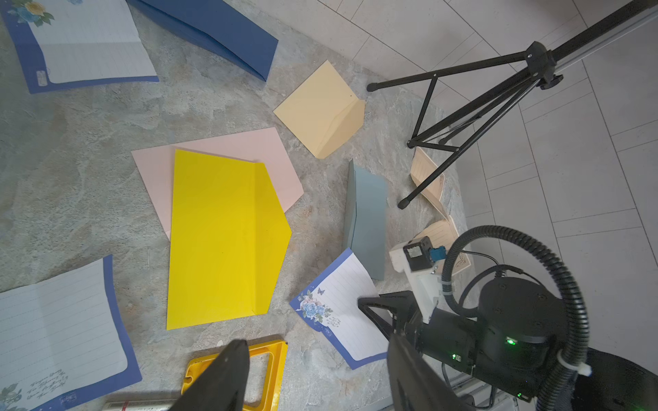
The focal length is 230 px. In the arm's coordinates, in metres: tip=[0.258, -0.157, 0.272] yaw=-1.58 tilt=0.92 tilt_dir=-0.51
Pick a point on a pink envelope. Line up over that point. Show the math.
Pink envelope: pixel (257, 146)
Going straight down, the gripper lands at: (216, 310)
Offset right in the picture: about 0.034 m
Offset up in the picture: about 0.242 m
Picture right, in the arm's axes = (cos(yaw), sin(yaw)) = (cos(-1.58), sin(-1.58)) = (-0.009, -1.000)
Picture up, in the arm's axes = (-sin(yaw), cos(yaw)) = (1.000, -0.009)
Move = offset right * picture right + offset up * picture up = 0.034 * (-0.009, -1.000) + 0.242 * (1.000, -0.009) = (0.242, -0.036) m
Goal = tip + move = (0.258, -0.157) + (0.242, -0.036) = (0.500, -0.193) m
Length of the move = sqrt(0.242^2 + (-0.036)^2) = 0.245 m
Lined up to begin with (within 0.02 m)? 0.245 >= 0.02, so no
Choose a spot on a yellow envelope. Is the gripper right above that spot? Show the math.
Yellow envelope: pixel (229, 224)
Going straight down, the gripper lands at: (216, 310)
Offset right in the picture: about 0.004 m
Offset up in the picture: about 0.110 m
Picture right, in the arm's axes = (cos(yaw), sin(yaw)) = (cos(-1.58), sin(-1.58)) = (-0.009, -1.000)
Picture up, in the arm's axes = (-sin(yaw), cos(yaw)) = (1.000, -0.009)
Move = offset right * picture right + offset up * picture up = 0.004 * (-0.009, -1.000) + 0.110 * (1.000, -0.009) = (0.110, -0.005) m
Goal = tip + move = (0.258, -0.157) + (0.110, -0.005) = (0.368, -0.162) m
Length of the move = sqrt(0.110^2 + (-0.005)^2) = 0.110 m
Lined up (within 0.02 m)? 0.110 >= 0.02, so no
